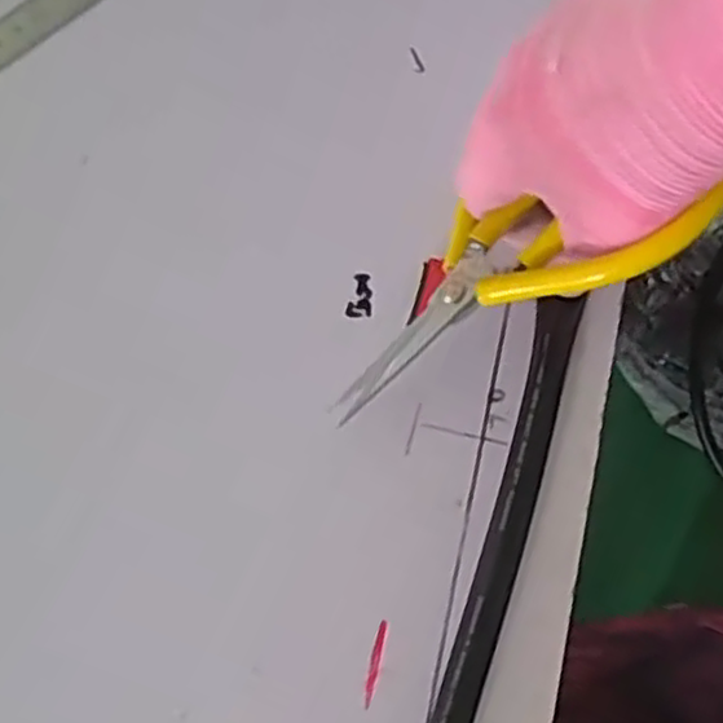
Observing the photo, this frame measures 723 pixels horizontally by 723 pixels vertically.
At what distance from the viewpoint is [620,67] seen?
24.5 centimetres

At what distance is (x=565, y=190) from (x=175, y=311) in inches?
14.76

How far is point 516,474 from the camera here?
30.5cm

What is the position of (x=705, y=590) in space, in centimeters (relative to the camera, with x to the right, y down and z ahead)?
(43.2, 28.9, 105.1)

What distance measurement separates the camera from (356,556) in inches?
21.81

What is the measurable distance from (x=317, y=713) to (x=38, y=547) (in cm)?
18.3

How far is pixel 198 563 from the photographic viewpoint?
0.540m

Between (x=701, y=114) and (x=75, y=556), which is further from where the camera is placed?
(x=75, y=556)

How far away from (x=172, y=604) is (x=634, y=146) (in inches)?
15.22

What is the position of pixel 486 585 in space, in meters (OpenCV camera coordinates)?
(0.043, 0.077, 0.297)

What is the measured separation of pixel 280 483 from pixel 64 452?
0.129m

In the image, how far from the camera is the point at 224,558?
0.544 metres

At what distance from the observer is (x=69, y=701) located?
1.529ft

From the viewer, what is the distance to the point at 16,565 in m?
0.515

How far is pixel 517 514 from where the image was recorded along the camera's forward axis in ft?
0.991

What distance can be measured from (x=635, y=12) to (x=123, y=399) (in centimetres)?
42.1

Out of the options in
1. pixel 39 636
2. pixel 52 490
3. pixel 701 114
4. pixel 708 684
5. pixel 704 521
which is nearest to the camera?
pixel 701 114

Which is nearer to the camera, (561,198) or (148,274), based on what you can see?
(561,198)

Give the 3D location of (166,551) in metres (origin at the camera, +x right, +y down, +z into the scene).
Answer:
(-0.113, 0.113, 0.541)

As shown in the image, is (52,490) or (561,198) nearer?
(561,198)

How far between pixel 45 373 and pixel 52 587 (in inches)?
5.25

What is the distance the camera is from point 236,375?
598mm

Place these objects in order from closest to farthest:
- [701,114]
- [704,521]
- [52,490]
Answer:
1. [701,114]
2. [52,490]
3. [704,521]
